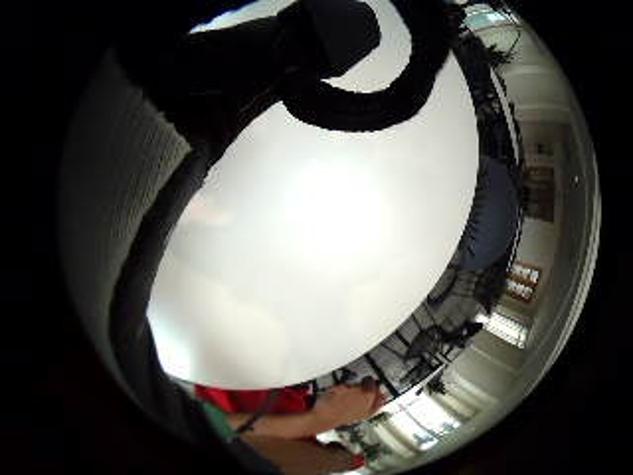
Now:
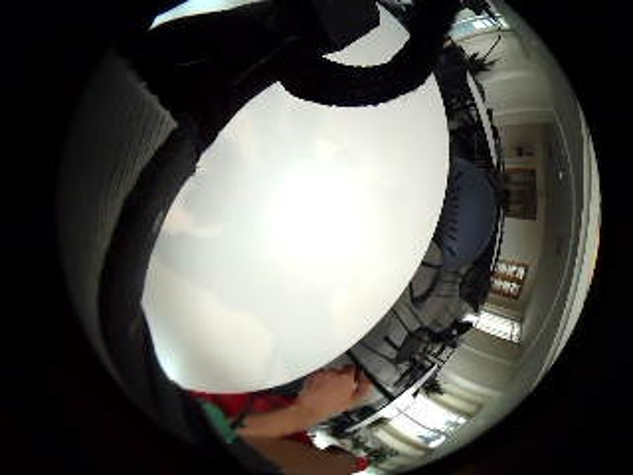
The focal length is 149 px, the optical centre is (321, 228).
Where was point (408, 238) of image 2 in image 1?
[432, 245]
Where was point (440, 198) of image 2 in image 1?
[466, 203]
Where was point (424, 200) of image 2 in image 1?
[450, 205]
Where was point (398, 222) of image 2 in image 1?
[424, 229]
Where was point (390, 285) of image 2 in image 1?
[410, 292]
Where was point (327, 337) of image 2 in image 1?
[343, 340]
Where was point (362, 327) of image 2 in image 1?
[379, 328]
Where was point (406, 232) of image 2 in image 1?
[430, 239]
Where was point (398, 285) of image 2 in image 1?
[417, 292]
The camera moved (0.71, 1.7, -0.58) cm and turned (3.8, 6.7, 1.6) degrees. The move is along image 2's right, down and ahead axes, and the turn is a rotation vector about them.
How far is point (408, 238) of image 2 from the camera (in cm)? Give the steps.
Match in image 1: (432, 245)
Lens distortion: too large to triangulate
Depth ≈ 19.6 cm
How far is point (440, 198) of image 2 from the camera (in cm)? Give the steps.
Match in image 1: (466, 203)
Lens distortion: too large to triangulate
Depth ≈ 22.0 cm
